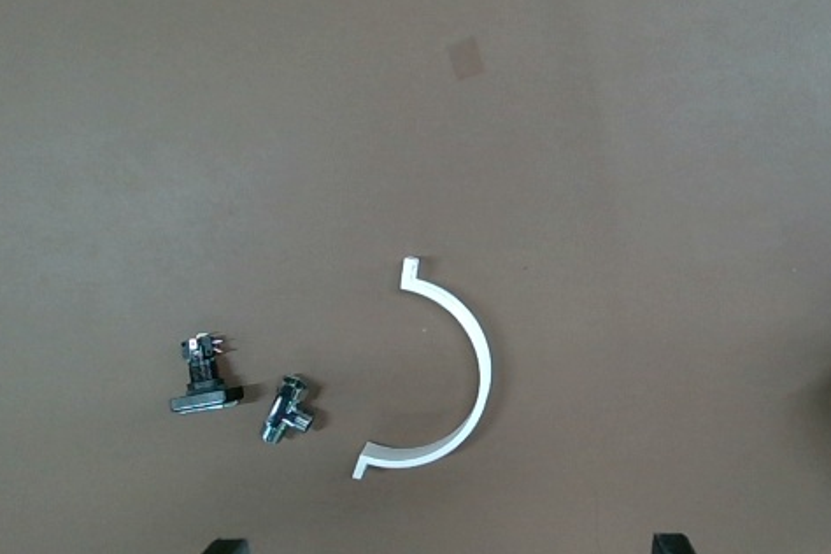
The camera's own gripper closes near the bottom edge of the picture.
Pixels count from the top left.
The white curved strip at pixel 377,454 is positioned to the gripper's left.
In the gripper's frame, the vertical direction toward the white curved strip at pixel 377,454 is down.
